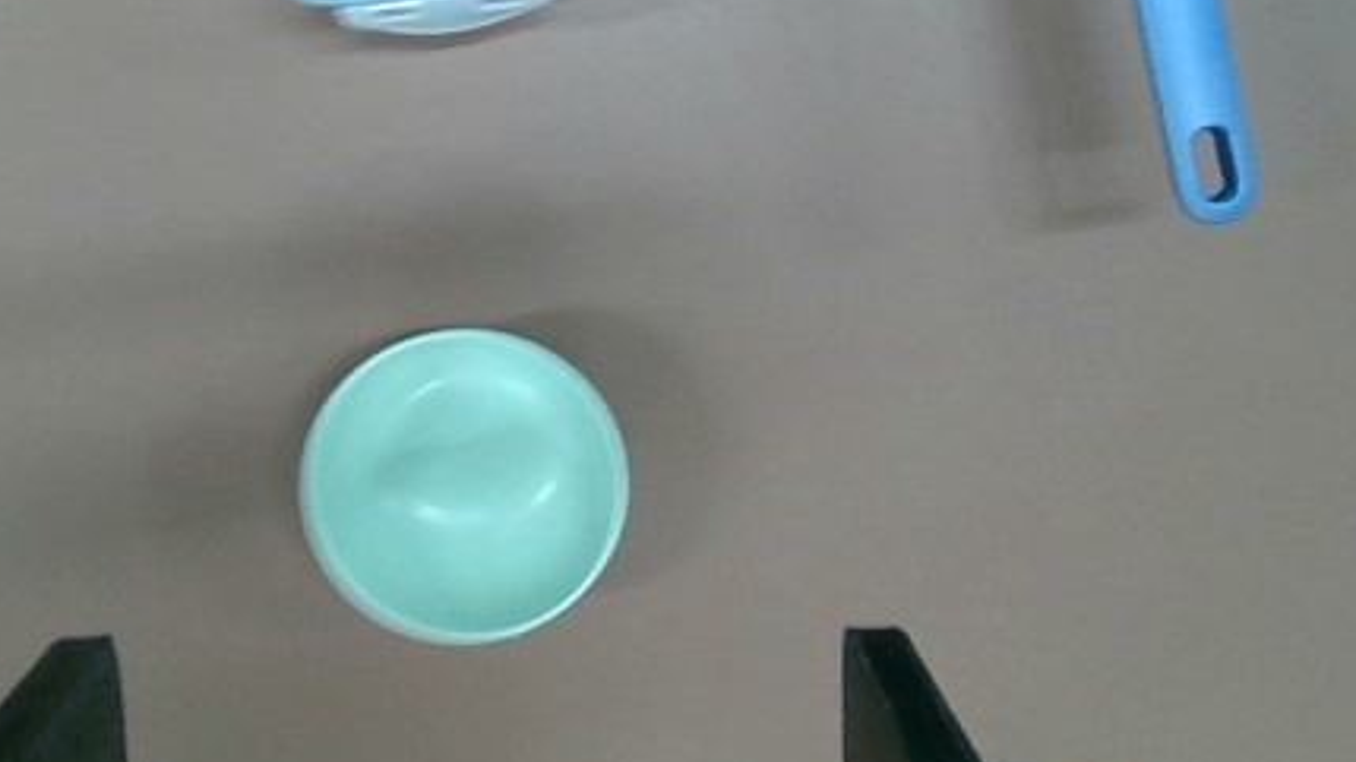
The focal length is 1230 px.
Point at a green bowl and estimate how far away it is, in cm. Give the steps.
Location: (469, 485)
Edges: (298, 486), (630, 486)
Size in the image = 630 − 298 = 332 px
Physical size ≈ 13.9 cm
Distance = focal length × physical size ÷ size in the image = 1230 × 13.9 ÷ 332 = 51.5 cm
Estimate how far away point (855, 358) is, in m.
0.55
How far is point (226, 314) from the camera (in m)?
0.55
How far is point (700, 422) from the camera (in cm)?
55.7
